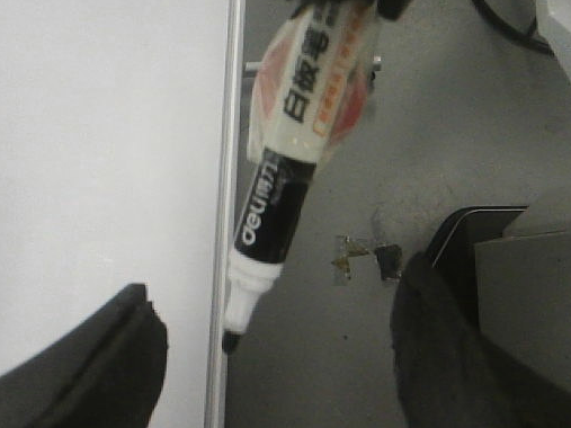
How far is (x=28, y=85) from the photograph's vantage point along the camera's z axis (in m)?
0.321

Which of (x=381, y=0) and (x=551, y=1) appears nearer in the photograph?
(x=381, y=0)

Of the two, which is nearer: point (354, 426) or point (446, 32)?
point (354, 426)

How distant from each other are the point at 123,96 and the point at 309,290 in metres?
0.782

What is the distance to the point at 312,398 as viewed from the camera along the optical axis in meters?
1.059

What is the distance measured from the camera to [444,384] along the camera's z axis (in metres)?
0.093

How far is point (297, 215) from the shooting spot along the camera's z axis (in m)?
0.139

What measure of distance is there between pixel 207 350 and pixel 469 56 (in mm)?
995

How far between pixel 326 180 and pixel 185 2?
2.444 feet

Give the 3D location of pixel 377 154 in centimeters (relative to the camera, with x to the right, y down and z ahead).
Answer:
(19.2, -12.3, 114.9)

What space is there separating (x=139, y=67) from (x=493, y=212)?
74.6cm

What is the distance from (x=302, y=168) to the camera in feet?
0.440

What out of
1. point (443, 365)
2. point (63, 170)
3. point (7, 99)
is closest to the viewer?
point (443, 365)

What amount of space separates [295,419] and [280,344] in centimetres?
13.9

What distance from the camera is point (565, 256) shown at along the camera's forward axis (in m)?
0.631

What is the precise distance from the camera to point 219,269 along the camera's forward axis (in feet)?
1.361

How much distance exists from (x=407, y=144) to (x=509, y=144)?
200 millimetres

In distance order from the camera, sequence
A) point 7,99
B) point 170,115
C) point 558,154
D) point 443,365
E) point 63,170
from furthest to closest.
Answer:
point 558,154
point 170,115
point 63,170
point 7,99
point 443,365

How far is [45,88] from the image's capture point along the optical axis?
32.9cm

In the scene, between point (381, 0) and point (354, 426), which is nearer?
point (381, 0)

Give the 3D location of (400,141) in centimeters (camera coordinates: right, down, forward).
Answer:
(23.9, -15.1, 115.0)

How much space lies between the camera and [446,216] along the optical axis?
110.0 centimetres

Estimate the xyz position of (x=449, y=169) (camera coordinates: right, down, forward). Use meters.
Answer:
(0.332, -0.090, 1.122)
